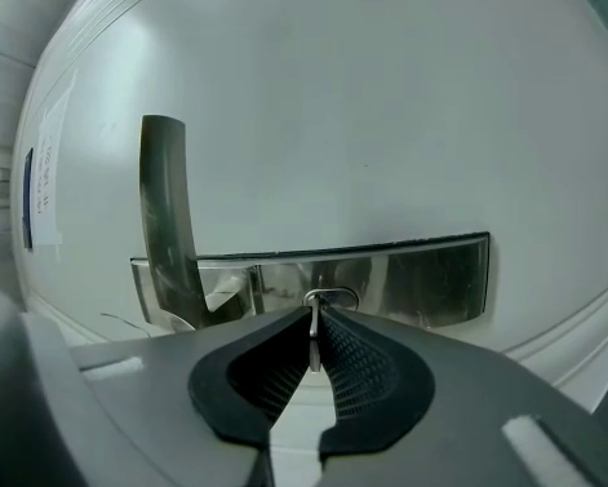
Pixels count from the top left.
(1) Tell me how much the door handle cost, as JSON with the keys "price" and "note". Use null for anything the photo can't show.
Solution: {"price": null, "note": "The photo can't show what the handle cost."}
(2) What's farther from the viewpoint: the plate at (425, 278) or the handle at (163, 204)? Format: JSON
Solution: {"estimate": "plate"}
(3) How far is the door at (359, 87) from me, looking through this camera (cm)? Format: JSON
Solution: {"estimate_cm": 11.2}
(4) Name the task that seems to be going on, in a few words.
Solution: Using a key in a door lock
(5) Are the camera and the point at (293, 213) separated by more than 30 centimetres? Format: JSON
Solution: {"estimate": false}
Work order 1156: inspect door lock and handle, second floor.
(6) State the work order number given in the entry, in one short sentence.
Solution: The work order number is 1156.
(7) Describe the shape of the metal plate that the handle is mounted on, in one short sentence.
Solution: The metal plate is a long, narrow rectangle.
